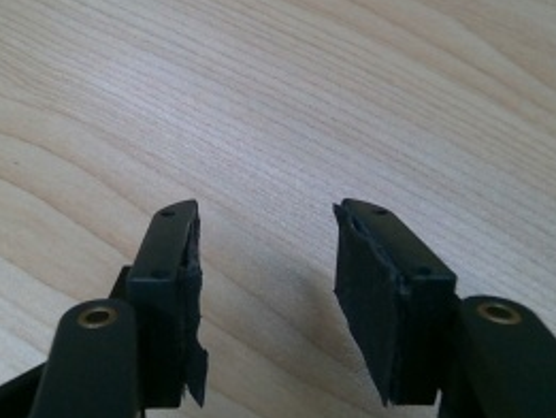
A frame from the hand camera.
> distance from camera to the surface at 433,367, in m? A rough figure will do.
approx. 0.08 meters
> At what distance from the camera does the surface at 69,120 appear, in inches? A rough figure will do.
approx. 5 inches
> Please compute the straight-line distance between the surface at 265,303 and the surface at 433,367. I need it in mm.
approx. 54 millimeters
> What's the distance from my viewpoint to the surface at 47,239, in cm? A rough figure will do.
approx. 12 centimeters
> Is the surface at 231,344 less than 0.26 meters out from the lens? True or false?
true
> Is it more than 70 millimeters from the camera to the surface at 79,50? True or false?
true
